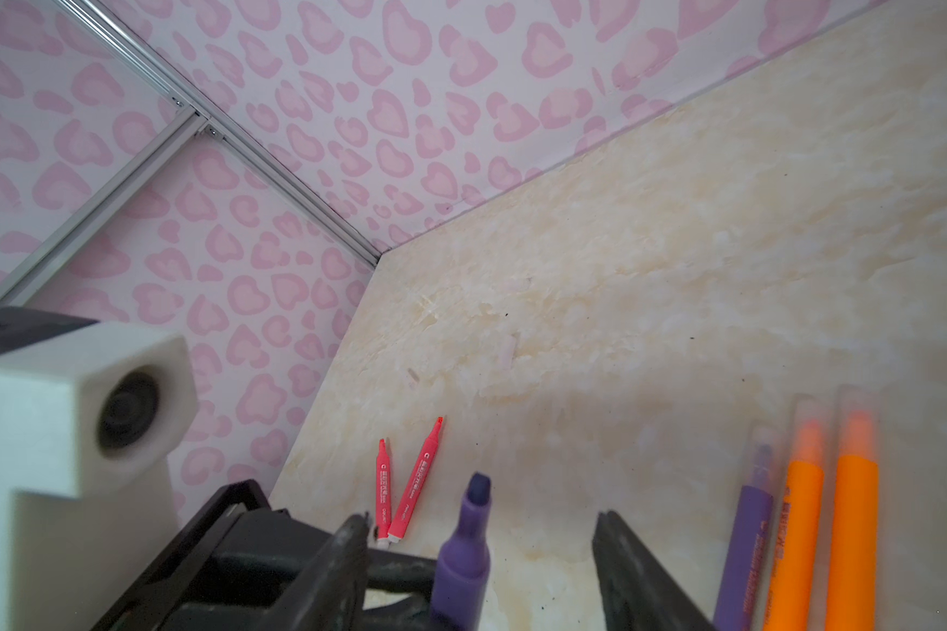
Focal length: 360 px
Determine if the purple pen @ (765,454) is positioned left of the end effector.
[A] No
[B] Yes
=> A
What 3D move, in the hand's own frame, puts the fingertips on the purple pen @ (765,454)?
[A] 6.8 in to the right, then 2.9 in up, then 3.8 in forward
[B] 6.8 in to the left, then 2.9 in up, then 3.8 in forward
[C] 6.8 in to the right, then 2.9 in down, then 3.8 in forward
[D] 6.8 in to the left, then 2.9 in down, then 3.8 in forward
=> C
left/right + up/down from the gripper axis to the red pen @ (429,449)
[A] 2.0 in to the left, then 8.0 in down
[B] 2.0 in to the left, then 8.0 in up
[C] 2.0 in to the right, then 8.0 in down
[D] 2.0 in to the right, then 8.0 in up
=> A
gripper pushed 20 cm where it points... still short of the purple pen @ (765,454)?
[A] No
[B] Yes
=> A
